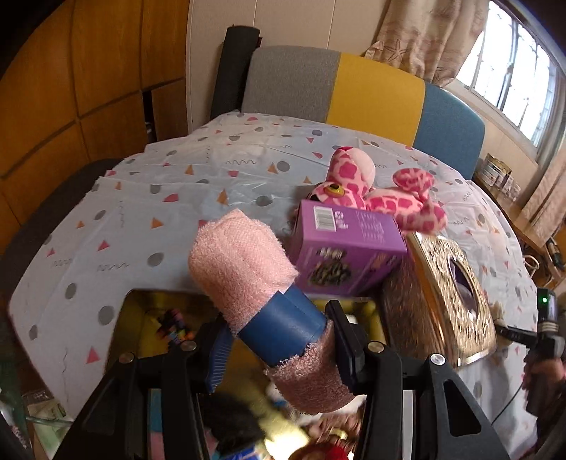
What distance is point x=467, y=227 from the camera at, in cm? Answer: 41.2 cm
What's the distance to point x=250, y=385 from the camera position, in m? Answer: 0.184 m
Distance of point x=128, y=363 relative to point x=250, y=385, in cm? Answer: 15.9 cm
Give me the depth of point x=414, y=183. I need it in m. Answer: 0.278 m
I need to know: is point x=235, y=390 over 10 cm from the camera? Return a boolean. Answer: true
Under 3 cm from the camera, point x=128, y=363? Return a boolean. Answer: false
